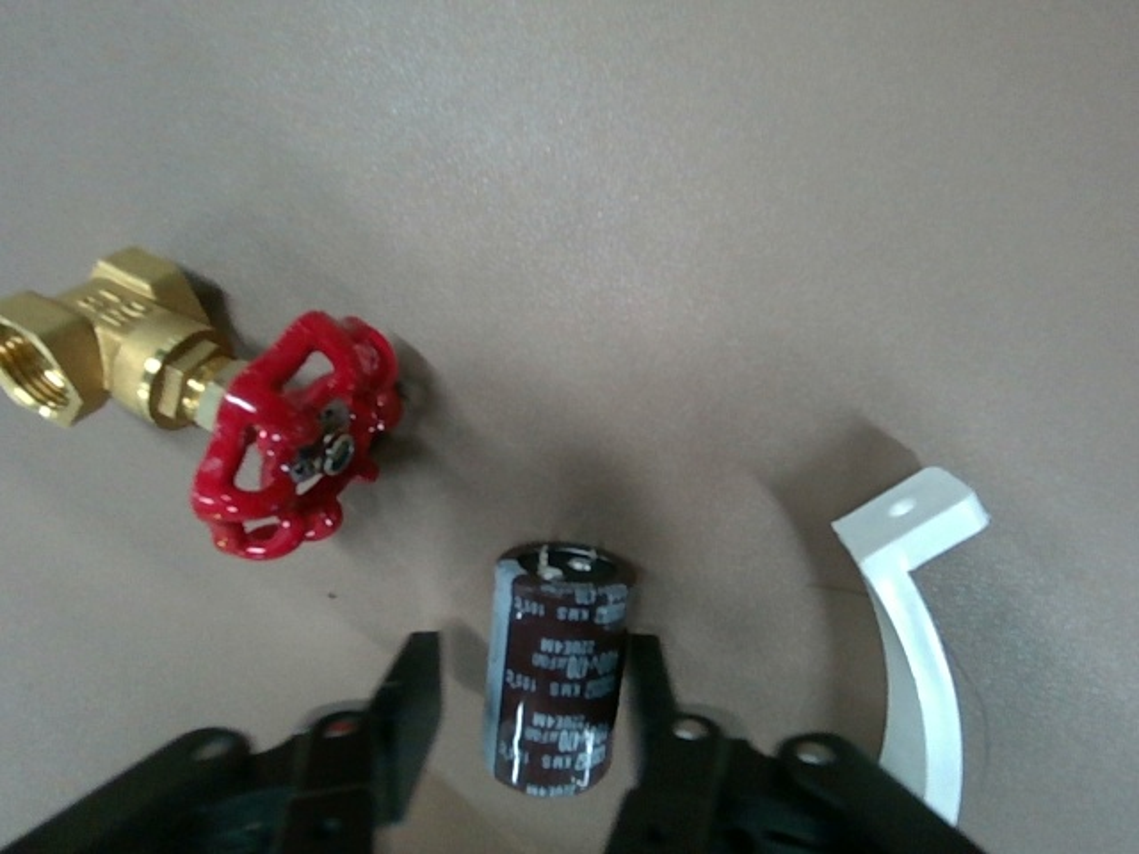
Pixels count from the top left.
Which of the image's two halves, left or right, should you print if you want the red wheel out of the print? Answer: right
If the aim is to nudge the red wheel so it ends up nearer the electrolytic capacitor, should the gripper contact the red wheel on its left or right side from the camera's perspective? Answer: left
